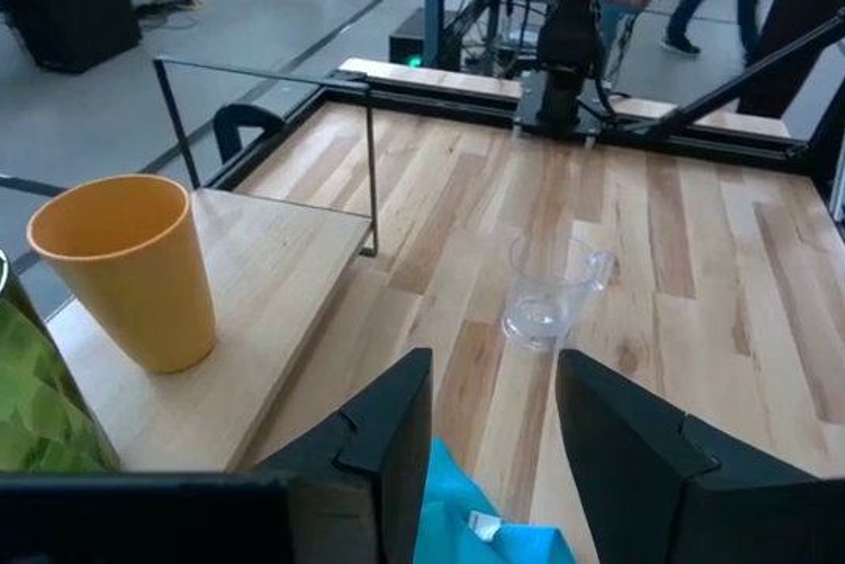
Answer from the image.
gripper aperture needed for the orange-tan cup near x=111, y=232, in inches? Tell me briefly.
From the image, the width of the orange-tan cup near x=111, y=232 is estimated at 3.1 inches.
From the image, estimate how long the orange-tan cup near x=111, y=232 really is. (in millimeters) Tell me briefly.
Measured along its longest side, the orange-tan cup near x=111, y=232 is about 134 millimeters.
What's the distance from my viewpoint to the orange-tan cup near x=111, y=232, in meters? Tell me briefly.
The depth of the orange-tan cup near x=111, y=232 is 0.333 meters.
